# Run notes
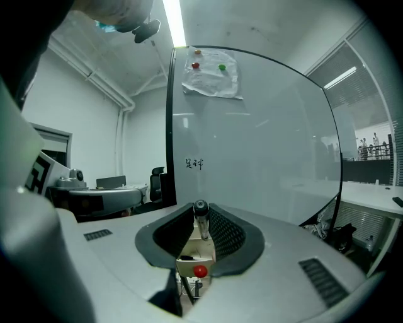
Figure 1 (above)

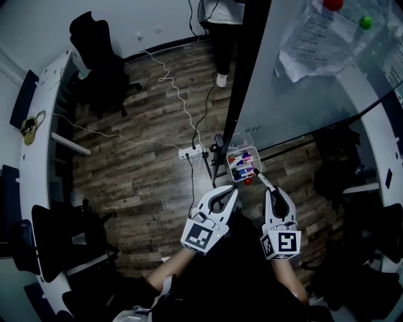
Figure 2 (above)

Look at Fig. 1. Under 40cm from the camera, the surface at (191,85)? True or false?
true
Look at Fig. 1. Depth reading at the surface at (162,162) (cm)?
About 215cm from the camera.
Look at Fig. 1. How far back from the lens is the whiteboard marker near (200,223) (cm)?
10cm, roughly.
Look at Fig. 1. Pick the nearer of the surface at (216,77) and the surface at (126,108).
I'd say the surface at (216,77).
